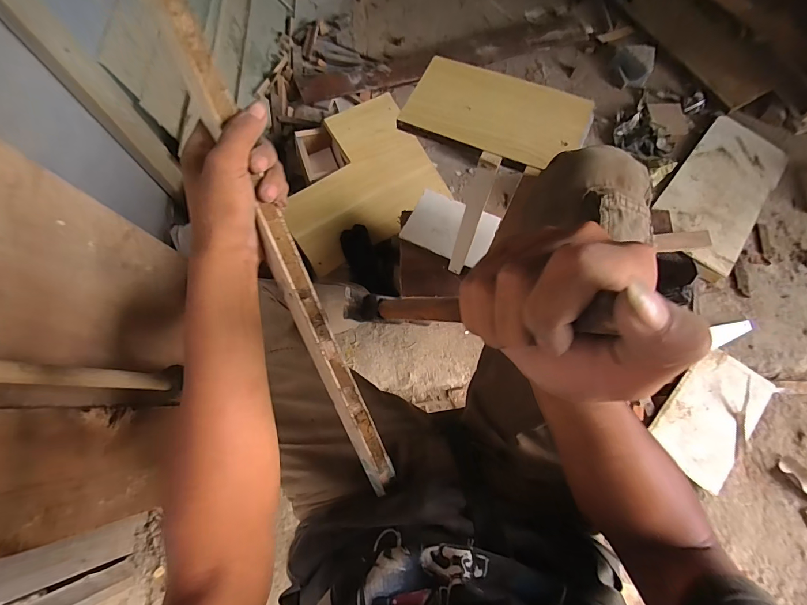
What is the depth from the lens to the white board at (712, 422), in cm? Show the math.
Opposite edges: (750, 368), (682, 471)
Actual size across the line of sight ≈ 31.5 cm
Apparent size = sqrt((750 - 682)^2 + (471 - 368)^2) = 123 px
Focal length ≈ 370 px
Distance from the camera = focal length * actual size / apparent size = 370 * 31.5 / 123 = 94.8 cm
